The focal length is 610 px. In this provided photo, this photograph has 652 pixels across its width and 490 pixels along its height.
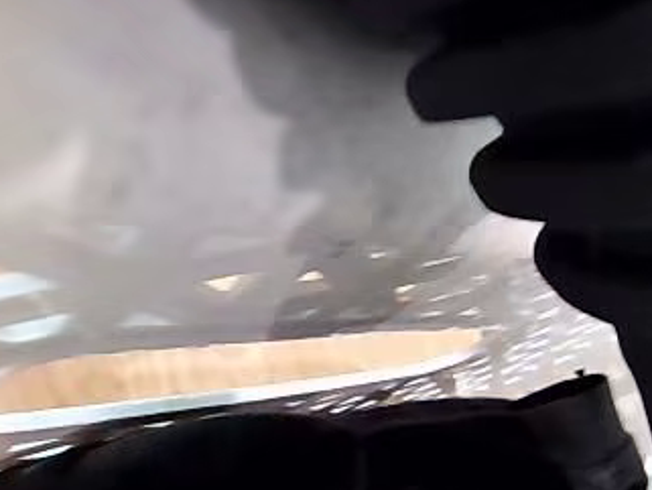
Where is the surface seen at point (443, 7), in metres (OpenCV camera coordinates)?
(0.010, -0.019, 0.053)

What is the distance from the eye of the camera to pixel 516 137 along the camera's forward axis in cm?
6.6

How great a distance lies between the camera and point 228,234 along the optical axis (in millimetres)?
93

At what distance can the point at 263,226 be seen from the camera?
0.096 metres

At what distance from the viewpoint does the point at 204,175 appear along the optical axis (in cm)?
8.0

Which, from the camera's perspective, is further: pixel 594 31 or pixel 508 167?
pixel 508 167

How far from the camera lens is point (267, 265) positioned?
105mm

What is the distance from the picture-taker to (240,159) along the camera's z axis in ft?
0.268

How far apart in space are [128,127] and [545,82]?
0.149 feet

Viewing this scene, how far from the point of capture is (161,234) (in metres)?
0.084

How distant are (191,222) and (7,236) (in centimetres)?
2.1

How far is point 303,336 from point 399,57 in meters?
0.070

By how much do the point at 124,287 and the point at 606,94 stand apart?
2.52 inches

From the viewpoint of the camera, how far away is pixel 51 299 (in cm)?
8.1

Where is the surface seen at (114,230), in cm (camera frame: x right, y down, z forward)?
(-2.6, -0.1, 8.0)

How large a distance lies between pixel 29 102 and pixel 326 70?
0.032 metres

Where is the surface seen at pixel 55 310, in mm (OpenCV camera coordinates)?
(-34, 9, 82)

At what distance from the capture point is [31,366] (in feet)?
0.296
